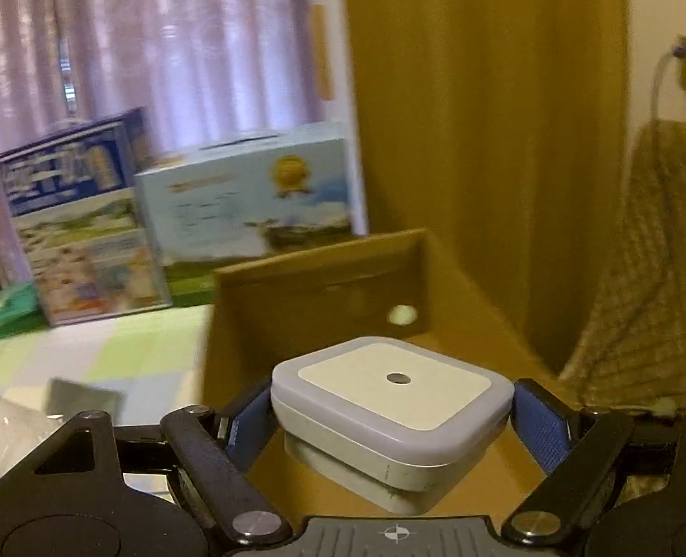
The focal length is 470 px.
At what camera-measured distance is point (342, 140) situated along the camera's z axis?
0.57m

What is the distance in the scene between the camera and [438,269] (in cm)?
45.2

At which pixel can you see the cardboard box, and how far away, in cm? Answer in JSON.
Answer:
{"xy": [333, 290], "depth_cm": 48.0}

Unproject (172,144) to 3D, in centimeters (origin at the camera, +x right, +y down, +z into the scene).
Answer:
(-57.6, -44.0, 147.5)

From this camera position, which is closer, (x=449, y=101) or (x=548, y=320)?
(x=449, y=101)

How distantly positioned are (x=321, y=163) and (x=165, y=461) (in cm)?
52.3

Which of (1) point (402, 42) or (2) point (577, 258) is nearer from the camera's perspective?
(1) point (402, 42)

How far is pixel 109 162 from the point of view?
1.811 ft

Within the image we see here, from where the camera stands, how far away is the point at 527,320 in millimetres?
919

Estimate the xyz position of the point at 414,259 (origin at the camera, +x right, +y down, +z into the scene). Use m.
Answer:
(0.072, -0.019, 0.480)

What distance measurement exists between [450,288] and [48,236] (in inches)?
21.51

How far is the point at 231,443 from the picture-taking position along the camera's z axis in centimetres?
10.2

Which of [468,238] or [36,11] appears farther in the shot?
[36,11]

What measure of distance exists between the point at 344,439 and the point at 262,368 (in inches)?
16.46

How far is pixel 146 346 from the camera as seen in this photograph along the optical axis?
0.59 meters

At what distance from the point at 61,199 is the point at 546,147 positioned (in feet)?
2.53

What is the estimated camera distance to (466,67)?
0.67 m

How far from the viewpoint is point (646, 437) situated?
0.246 ft
